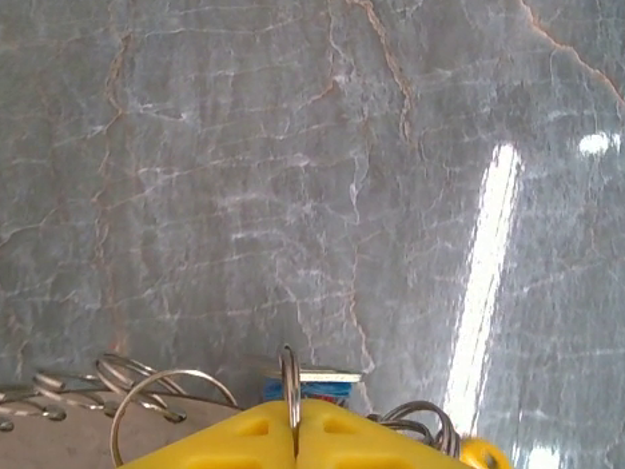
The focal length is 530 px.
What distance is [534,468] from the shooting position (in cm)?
18.3

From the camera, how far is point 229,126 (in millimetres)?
191

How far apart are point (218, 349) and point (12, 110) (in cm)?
11.4

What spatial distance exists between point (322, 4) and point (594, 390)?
0.173 m

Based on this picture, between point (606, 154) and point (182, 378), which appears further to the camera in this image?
point (606, 154)

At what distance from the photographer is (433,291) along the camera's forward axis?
7.43 inches

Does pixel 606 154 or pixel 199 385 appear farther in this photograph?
pixel 606 154

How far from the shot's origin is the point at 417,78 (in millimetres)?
201

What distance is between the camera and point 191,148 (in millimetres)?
188

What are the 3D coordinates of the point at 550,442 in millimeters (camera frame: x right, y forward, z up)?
(82, 185, -72)

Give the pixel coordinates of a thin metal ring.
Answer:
(291, 377)

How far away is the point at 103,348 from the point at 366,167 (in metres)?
0.112

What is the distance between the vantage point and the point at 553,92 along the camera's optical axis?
0.674ft

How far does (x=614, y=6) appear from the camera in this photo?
0.214 m

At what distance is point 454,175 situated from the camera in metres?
0.196

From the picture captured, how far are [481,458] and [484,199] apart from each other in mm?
89

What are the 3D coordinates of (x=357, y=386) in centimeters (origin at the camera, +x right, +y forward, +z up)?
(1.5, 18.1, -5.2)

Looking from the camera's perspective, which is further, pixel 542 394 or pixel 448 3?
pixel 448 3
